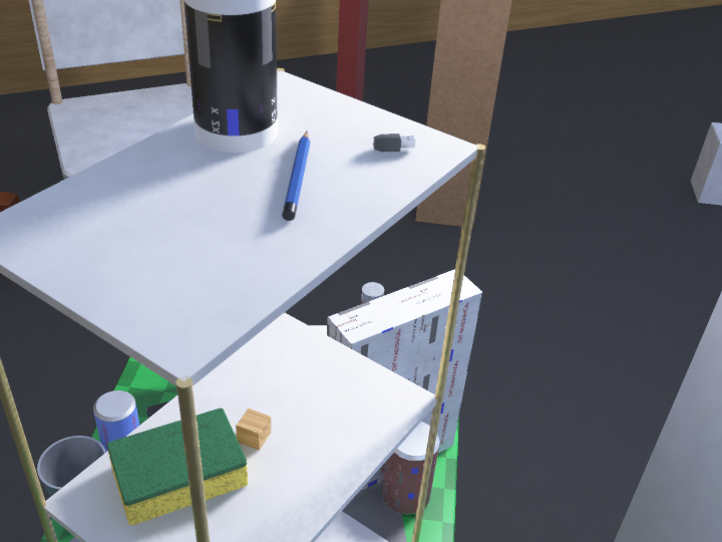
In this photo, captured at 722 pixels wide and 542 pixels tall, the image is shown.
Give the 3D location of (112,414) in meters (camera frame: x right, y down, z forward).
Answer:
(-0.316, 0.182, 1.044)

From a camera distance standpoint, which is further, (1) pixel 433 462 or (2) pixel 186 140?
(1) pixel 433 462

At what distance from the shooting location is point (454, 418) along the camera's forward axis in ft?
3.801

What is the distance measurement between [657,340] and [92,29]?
5.837ft

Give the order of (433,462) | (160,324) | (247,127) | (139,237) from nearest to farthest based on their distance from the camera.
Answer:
(160,324) → (139,237) → (247,127) → (433,462)

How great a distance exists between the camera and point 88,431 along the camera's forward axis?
6.500ft

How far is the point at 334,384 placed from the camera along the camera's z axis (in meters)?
0.866

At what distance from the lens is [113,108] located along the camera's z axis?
2.282m

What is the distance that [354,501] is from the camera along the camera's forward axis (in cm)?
111.9

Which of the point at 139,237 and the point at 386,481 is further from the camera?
the point at 386,481

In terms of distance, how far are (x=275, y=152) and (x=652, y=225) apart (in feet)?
7.819

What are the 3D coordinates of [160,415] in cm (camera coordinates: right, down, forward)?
(-20.0, 14.4, 82.2)

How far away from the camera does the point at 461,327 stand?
103.8 cm

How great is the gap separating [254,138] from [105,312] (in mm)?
209

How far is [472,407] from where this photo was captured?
2109mm

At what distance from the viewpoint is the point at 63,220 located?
0.566 m

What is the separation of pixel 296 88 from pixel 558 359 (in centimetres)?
168.5

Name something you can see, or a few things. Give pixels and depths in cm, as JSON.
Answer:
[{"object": "can", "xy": [408, 472], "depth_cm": 104.8}, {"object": "sponge", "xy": [164, 470], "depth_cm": 72.7}, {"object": "plug", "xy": [393, 142], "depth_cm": 65.3}, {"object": "cube", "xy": [254, 429], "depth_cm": 78.3}]
